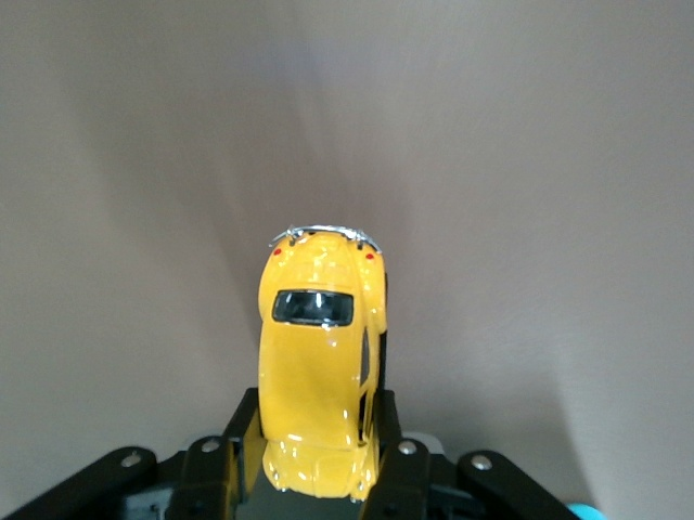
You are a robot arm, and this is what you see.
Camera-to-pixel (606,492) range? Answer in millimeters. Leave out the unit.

212

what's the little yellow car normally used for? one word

play

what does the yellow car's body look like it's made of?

shiny painted metal or plastic

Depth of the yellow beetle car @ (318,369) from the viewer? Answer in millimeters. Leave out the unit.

135

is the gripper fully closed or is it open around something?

open around something

